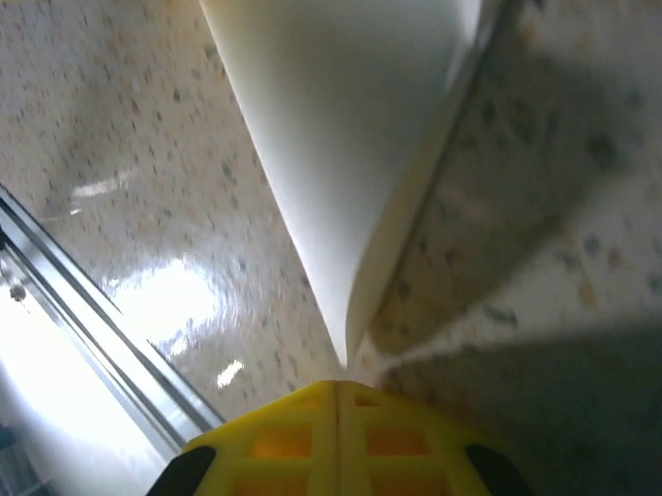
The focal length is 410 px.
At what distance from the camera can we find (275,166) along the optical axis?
82 millimetres

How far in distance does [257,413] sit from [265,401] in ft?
0.161

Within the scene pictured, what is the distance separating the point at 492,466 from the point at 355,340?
0.113 ft

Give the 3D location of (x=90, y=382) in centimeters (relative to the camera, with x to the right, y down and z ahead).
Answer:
(-14.2, 7.7, 23.6)

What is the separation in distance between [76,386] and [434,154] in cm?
29.0

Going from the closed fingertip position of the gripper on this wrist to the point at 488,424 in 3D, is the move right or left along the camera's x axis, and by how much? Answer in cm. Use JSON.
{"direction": "right", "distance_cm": 2.8}

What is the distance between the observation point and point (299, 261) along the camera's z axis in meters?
0.092

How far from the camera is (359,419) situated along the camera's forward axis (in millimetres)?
72

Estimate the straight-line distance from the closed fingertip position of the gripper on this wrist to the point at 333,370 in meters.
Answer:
0.008

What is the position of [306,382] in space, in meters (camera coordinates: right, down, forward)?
(-0.007, 0.034, 0.105)

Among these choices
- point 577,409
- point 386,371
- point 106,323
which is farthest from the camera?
point 106,323

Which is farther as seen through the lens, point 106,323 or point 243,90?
point 106,323

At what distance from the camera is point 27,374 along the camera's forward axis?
1.197 ft

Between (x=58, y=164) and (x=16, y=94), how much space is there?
36 millimetres

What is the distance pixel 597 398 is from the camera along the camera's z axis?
0.200 ft

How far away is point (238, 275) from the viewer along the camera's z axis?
109mm

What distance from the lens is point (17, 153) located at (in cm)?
18.6

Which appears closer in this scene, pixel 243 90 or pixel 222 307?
pixel 243 90

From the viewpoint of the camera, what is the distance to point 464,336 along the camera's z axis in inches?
2.83

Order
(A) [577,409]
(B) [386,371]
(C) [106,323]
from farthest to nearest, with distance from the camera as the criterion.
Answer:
(C) [106,323] > (B) [386,371] > (A) [577,409]

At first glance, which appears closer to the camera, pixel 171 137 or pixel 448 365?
pixel 448 365

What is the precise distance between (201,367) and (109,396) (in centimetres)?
12.0

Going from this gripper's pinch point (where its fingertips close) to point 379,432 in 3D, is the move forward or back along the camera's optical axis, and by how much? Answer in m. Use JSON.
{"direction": "back", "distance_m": 0.022}

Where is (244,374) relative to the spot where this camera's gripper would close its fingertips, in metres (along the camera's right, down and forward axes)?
(-0.028, 0.003, 0.030)

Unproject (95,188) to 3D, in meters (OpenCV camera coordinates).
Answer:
(-0.087, -0.023, 0.147)

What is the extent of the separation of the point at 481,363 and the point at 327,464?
3.2 centimetres

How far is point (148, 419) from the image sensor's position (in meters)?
0.192
